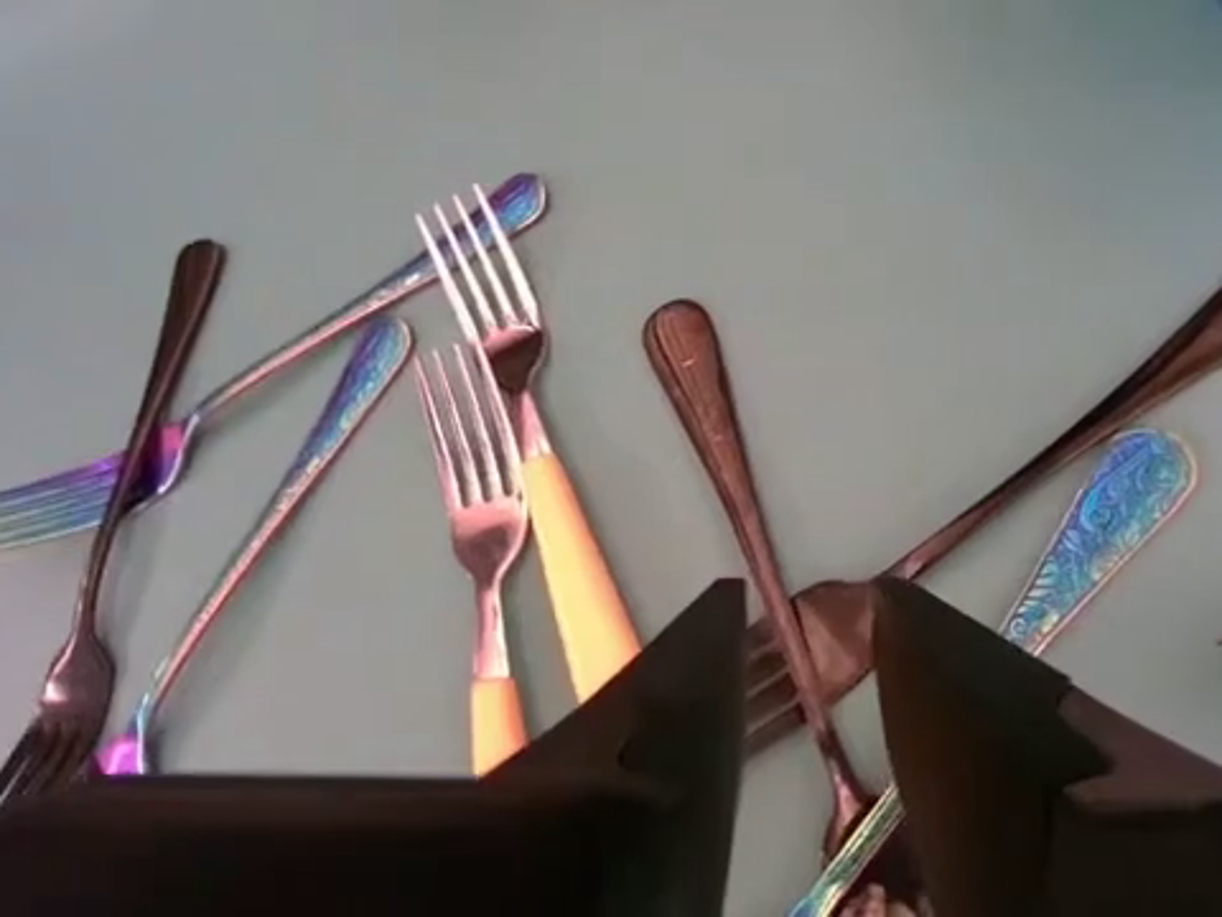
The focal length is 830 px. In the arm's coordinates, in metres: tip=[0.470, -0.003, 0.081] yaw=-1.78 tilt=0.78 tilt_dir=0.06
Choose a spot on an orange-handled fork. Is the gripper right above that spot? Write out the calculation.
Orange-handled fork: at (546, 523)
Where the gripper would land: (875, 693)
Error right in the image ≈ -0.079 m
Error up in the image ≈ 0.043 m
Image right, in the arm's axes = (cos(yaw), sin(yaw)) = (cos(-1.78), sin(-1.78)) = (-0.208, -0.978)
Image up, in the arm's axes = (-sin(yaw), cos(yaw)) = (0.978, -0.208)
Move = error right × image right + error up × image up = -0.079 × (-0.208, -0.978) + 0.043 × (0.978, -0.208) = (0.058, 0.068) m
Target = tip + move = (0.470, -0.003) + (0.058, 0.068) = (0.528, 0.065) m
Length of the move = √(0.058² + 0.068²) = 0.089 m
Lined up (within 0.02 m)? 0.089 ≥ 0.02, so no
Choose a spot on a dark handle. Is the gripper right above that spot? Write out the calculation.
Dark handle: at (721, 436)
Where the gripper would land: (875, 693)
Error right in the image ≈ -0.034 m
Error up in the image ≈ 0.065 m
Image right, in the arm's axes = (cos(yaw), sin(yaw)) = (cos(-1.78), sin(-1.78)) = (-0.208, -0.978)
Image up, in the arm's axes = (-sin(yaw), cos(yaw)) = (0.978, -0.208)
Move = error right × image right + error up × image up = -0.034 × (-0.208, -0.978) + 0.065 × (0.978, -0.208) = (0.071, 0.020) m
Target = tip + move = (0.470, -0.003) + (0.071, 0.020) = (0.541, 0.017) m
Length of the move = √(0.071² + 0.020²) = 0.074 m
Lined up (within 0.02 m)? 0.074 ≥ 0.02, so no
